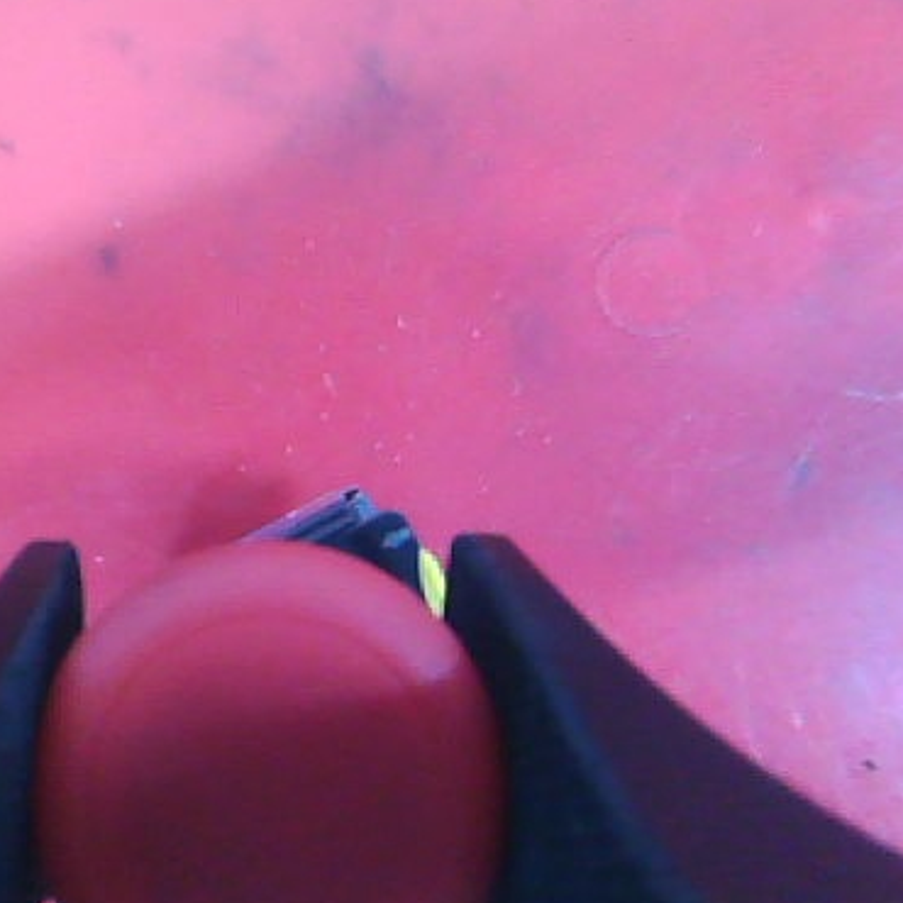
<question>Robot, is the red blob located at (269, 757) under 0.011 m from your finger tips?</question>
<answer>no</answer>
